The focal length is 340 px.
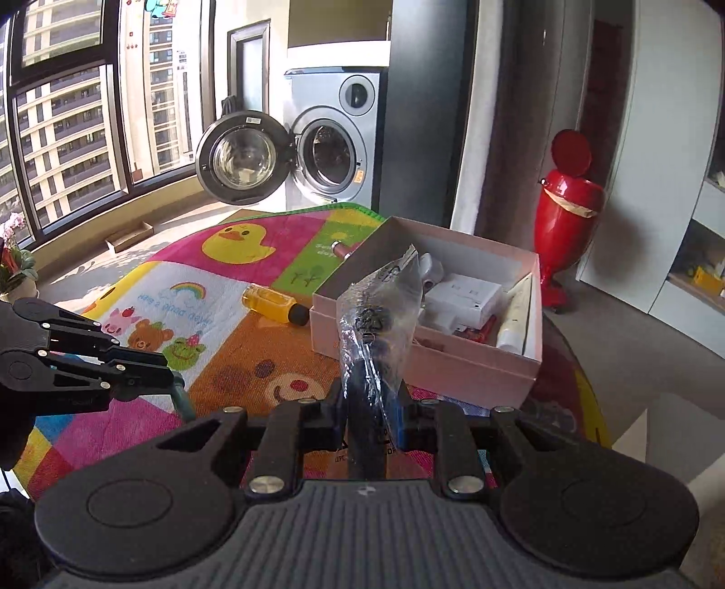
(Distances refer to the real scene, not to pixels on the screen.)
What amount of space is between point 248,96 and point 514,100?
1.535m

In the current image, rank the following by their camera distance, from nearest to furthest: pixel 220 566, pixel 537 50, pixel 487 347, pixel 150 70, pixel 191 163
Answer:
pixel 220 566
pixel 487 347
pixel 537 50
pixel 150 70
pixel 191 163

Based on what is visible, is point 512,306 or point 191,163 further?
point 191,163

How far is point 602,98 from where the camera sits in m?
1.106

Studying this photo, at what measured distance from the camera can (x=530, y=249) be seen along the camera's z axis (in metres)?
1.399

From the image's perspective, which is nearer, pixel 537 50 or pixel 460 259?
pixel 460 259

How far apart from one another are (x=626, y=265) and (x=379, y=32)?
1856 mm

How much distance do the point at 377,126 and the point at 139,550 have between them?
146.5 centimetres

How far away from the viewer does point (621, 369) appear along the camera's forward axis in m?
1.023

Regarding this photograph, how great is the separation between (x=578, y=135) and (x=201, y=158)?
170.6cm

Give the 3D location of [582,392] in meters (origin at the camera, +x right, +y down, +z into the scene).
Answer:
(0.252, 0.102, 0.330)

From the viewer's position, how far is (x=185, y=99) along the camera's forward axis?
1.779 meters

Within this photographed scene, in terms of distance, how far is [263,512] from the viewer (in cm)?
4.8

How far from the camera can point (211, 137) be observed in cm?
137.4

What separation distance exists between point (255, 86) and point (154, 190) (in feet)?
2.997

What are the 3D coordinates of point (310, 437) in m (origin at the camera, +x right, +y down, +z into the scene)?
(-0.016, 0.037, 0.089)

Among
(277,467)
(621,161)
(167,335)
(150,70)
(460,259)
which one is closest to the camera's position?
(277,467)

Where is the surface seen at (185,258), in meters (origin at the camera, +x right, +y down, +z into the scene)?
(-0.270, -0.070, 0.444)

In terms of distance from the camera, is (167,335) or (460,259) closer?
(167,335)

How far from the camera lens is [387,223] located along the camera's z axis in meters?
0.420

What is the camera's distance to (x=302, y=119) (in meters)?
1.480

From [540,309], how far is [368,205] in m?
1.309

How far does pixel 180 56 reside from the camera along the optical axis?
1.541 m
